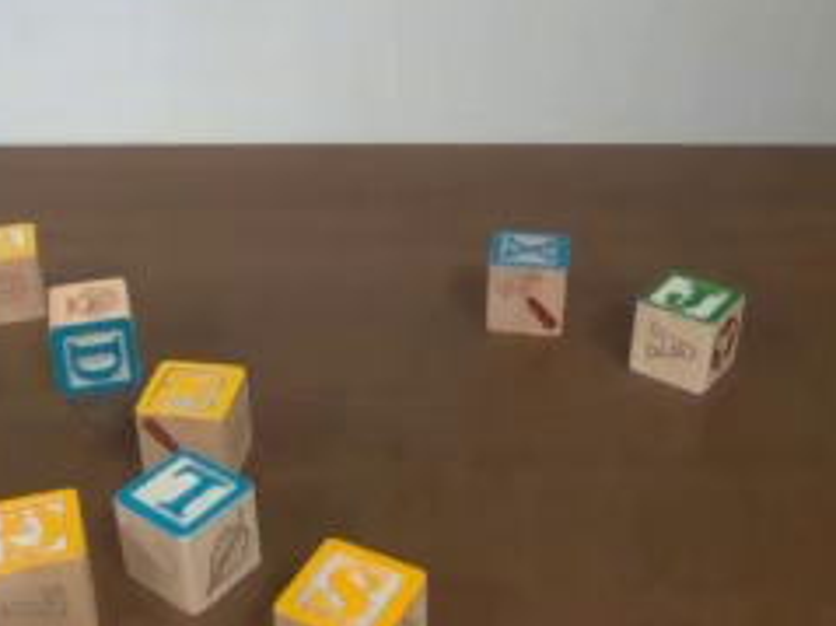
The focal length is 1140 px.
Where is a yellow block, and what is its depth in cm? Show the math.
Position in the image: (351, 596)
Edge pixels: (302, 571), (401, 615)
Size in pixels = sqrt((401 - 302)^2 + (615 - 571)^2) = 108 px
Actual size ≈ 2.9 cm
Depth = focal length * actual size / size in pixels = 1140 * 2.9 / 108 = 30.6 cm
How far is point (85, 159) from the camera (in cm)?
64.7
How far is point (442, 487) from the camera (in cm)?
39.0
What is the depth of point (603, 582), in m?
0.35
